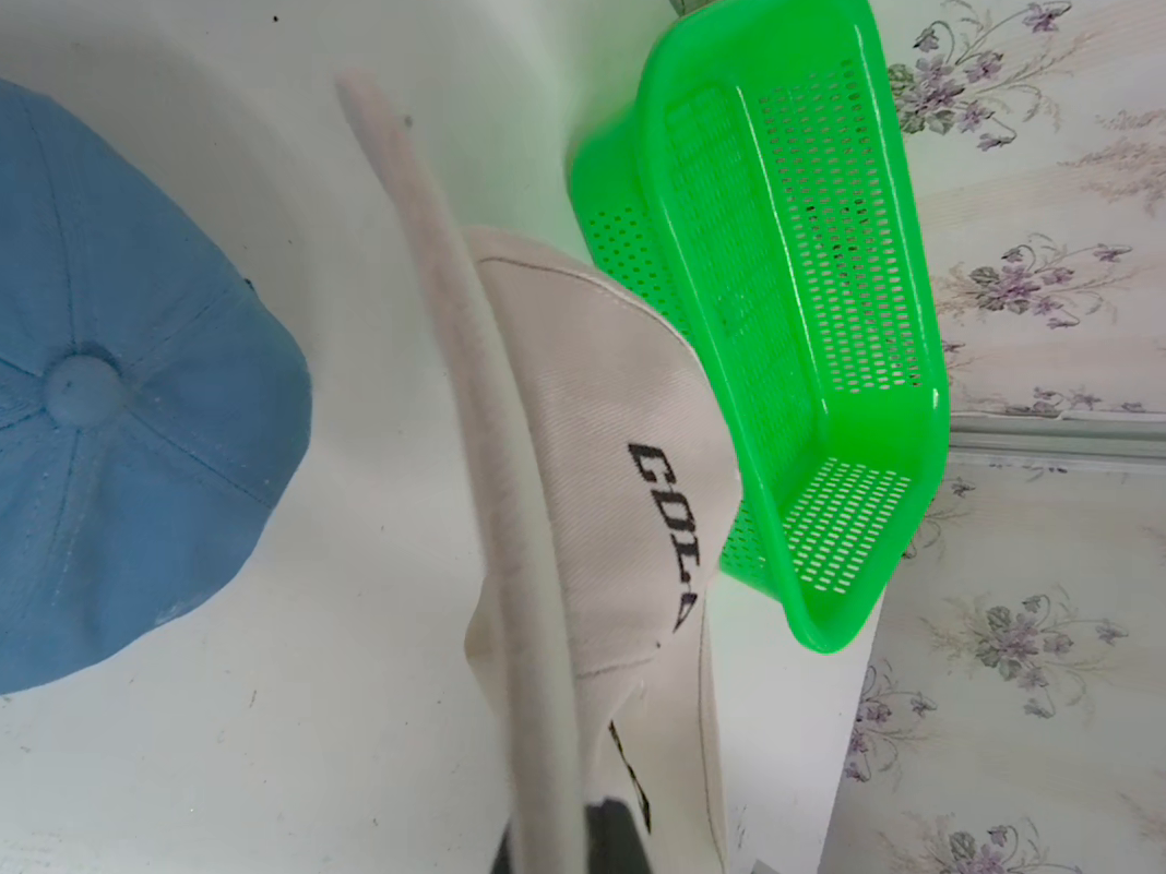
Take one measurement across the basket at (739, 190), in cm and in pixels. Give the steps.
True size ≈ 37.5 cm
Edges: (699, 10), (851, 638)
Apparent size = √((851 - 699)² + (638 - 10)²) = 646 px
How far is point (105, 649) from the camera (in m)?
0.214
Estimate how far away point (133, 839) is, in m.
0.291
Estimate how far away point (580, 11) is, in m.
0.439
